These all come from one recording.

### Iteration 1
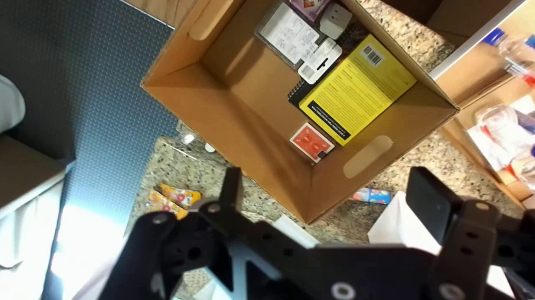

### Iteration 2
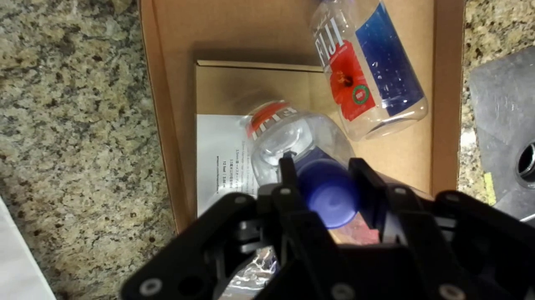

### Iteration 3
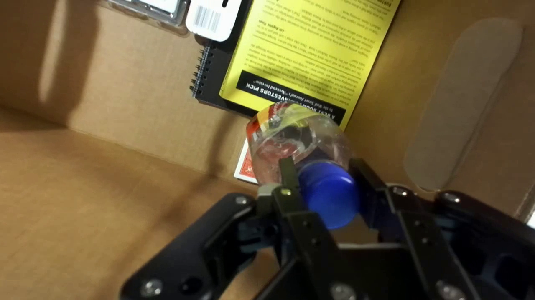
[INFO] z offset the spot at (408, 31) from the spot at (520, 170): 0.140 m
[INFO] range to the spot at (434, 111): 0.185 m
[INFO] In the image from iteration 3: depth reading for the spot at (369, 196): 0.138 m
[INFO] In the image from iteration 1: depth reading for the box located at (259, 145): 0.652 m
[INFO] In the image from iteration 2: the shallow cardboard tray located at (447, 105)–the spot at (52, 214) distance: 0.461 m
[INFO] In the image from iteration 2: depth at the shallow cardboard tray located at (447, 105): 0.360 m
